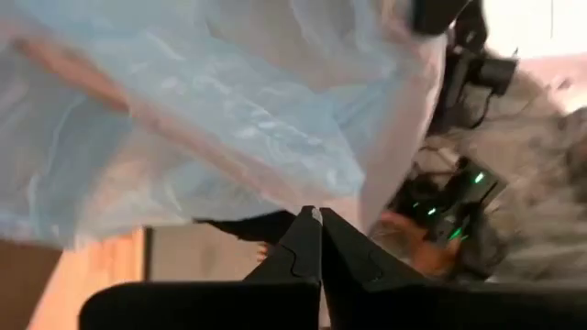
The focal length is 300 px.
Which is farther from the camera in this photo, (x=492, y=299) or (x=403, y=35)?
(x=403, y=35)

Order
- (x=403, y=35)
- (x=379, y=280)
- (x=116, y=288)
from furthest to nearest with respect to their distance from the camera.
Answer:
(x=403, y=35)
(x=379, y=280)
(x=116, y=288)

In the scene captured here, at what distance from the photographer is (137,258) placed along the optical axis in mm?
468

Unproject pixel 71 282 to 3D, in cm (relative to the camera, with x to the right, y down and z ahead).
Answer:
(-29.2, 15.0, 38.2)

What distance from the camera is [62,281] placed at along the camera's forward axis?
14.69 inches

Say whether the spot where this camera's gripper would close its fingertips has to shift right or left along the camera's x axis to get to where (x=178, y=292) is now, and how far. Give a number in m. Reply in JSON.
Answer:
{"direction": "left", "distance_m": 0.024}

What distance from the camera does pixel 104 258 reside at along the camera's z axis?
1.382 feet

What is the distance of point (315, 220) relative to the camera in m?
0.089

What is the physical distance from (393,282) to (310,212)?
4.4 cm

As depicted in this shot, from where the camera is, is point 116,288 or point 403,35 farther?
point 403,35

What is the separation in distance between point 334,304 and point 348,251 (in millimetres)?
20

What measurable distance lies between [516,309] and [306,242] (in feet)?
0.146

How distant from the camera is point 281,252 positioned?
68mm

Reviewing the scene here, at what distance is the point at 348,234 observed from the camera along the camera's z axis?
79mm

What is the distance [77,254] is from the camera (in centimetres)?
38.9

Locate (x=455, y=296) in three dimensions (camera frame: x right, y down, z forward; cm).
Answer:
(1.9, 1.5, 3.5)

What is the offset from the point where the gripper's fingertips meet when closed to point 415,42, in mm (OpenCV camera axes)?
(41, -73, 17)

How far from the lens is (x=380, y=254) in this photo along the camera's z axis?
68mm

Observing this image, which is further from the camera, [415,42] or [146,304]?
[415,42]

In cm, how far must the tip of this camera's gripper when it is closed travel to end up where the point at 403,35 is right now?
8.5

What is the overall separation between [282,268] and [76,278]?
0.452m

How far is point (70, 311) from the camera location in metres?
0.382

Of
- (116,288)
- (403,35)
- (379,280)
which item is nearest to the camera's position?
(116,288)

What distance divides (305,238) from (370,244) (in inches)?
0.63

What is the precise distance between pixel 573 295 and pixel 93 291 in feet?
1.680

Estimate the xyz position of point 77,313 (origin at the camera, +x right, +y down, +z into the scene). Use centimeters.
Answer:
(-29.0, 19.3, 39.0)
